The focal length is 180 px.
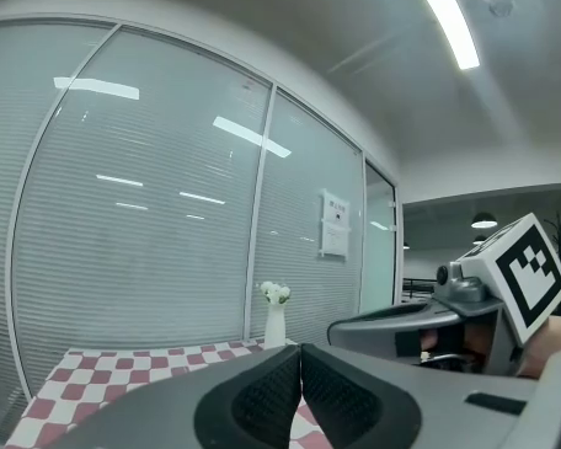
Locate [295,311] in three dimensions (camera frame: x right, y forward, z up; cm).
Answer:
(9.0, 105.0, -53.3)

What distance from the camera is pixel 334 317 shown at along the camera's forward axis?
4.066ft

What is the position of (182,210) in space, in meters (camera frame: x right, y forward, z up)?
(-0.433, 0.786, 0.067)

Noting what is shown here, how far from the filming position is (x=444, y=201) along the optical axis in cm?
193.0

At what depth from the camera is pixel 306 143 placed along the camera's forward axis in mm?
1324

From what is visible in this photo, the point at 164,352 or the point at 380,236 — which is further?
the point at 380,236

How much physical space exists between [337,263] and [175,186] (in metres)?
1.159

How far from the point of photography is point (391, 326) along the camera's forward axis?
4.16 inches

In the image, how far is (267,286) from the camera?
0.747 m

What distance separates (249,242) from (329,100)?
1578mm

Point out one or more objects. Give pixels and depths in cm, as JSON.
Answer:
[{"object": "cloth", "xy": [209, 357], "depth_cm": 60.2}]

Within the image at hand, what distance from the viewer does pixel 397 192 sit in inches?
91.61

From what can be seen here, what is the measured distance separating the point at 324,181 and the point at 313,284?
2.502ft

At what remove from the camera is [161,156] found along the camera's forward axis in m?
0.757

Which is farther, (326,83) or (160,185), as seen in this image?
(326,83)

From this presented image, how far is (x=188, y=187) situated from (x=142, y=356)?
725mm

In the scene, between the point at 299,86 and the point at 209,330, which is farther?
the point at 299,86

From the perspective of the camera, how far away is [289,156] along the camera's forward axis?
1.200m
